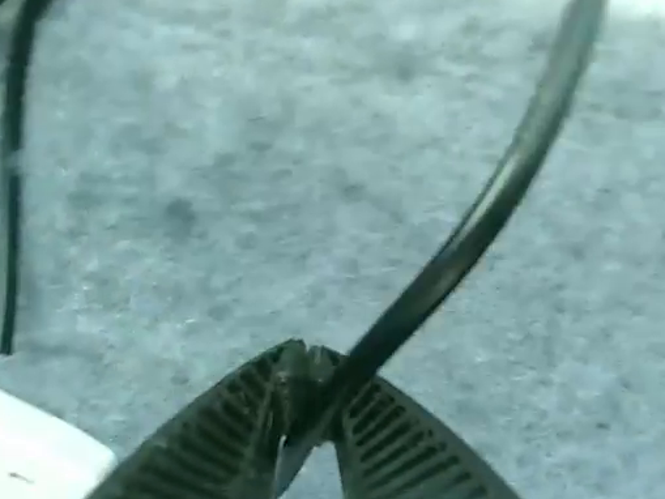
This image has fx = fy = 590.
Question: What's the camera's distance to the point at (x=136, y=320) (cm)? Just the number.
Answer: 17.2

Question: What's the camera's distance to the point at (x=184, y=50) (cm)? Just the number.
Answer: 16.6

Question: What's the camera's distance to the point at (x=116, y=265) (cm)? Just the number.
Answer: 17.1

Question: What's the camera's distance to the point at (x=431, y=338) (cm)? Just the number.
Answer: 17.2

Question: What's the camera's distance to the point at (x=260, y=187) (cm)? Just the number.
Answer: 16.9

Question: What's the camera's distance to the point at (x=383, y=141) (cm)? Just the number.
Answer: 16.7

